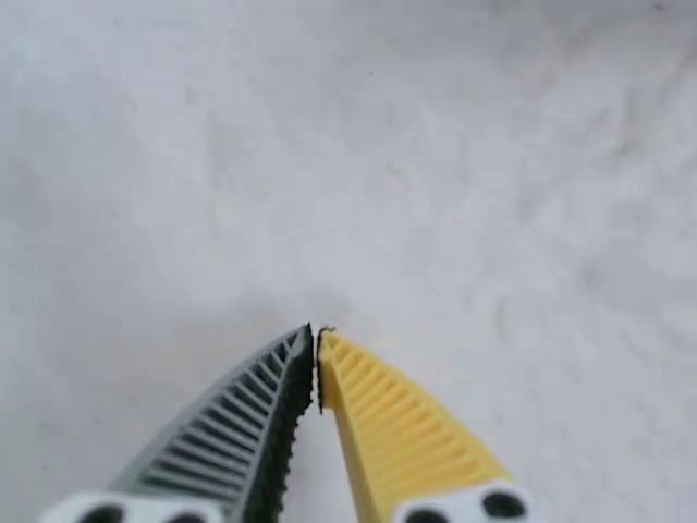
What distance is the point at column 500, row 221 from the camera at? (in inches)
roughly 5.7 in
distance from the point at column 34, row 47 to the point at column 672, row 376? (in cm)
roughly 22.5 cm
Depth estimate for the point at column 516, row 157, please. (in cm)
roughly 14.7 cm
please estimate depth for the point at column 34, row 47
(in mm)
roughly 169 mm
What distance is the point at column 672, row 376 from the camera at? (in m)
roughly 0.134 m
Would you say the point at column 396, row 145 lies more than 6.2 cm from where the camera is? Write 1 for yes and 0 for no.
1
